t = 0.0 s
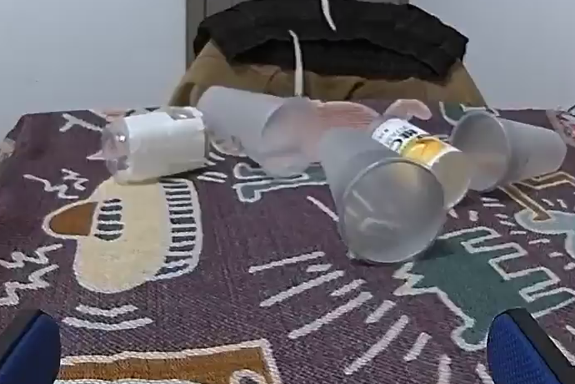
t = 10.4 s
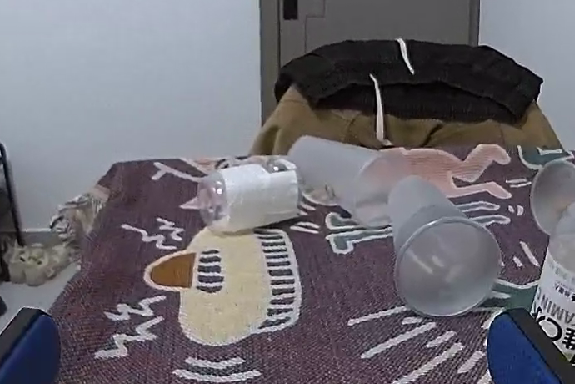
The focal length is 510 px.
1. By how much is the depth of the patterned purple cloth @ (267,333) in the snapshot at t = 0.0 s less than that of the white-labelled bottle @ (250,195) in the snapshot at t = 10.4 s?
22.5 centimeters.
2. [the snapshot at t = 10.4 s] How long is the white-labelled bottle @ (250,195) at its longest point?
11.8 centimeters.
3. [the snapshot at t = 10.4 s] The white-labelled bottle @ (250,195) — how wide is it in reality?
7.7 centimeters.
